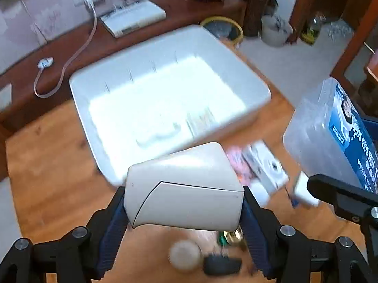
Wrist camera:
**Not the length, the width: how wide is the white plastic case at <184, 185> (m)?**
About 0.042 metres across.

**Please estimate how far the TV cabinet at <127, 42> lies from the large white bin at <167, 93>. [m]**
I'd say 0.672 metres.

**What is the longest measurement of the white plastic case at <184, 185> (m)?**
Around 0.061 metres, longest side.

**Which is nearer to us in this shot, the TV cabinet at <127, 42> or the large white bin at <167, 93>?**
Closer: the large white bin

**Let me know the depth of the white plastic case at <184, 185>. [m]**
Around 0.103 metres.

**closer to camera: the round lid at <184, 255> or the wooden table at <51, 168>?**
The round lid is nearer.

